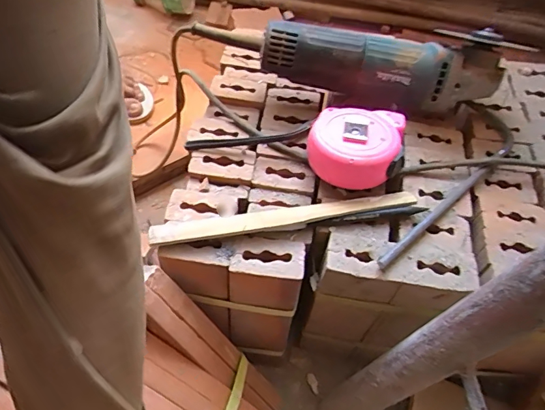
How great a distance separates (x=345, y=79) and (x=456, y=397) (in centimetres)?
38.5

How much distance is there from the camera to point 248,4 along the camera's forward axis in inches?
38.36

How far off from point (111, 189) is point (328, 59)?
299mm

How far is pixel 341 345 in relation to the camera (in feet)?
1.744

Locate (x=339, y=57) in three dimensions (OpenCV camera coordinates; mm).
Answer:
(66, -145, 449)

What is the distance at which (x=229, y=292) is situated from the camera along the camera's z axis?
419 millimetres

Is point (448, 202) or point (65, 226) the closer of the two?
point (65, 226)

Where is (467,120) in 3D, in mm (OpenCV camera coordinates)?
(218, -95, 511)

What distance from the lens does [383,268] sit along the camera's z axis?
386mm

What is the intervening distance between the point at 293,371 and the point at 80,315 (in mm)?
396

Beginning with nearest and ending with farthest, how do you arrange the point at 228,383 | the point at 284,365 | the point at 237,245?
the point at 237,245 < the point at 228,383 < the point at 284,365

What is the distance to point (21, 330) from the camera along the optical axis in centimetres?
23.6

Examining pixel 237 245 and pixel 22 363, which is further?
pixel 237 245

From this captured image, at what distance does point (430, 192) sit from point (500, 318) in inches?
6.55

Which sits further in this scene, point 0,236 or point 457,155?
point 457,155

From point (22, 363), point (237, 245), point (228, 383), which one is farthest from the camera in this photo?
point (228, 383)

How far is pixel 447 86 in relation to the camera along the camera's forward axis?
17.67 inches

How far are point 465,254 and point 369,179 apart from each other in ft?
0.351

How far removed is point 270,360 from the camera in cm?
58.2

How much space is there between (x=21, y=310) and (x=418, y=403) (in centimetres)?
45.2

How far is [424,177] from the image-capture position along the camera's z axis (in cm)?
44.3

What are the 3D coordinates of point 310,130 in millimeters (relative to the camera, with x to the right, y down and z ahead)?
(37, -72, 440)

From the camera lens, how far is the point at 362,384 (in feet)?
1.452
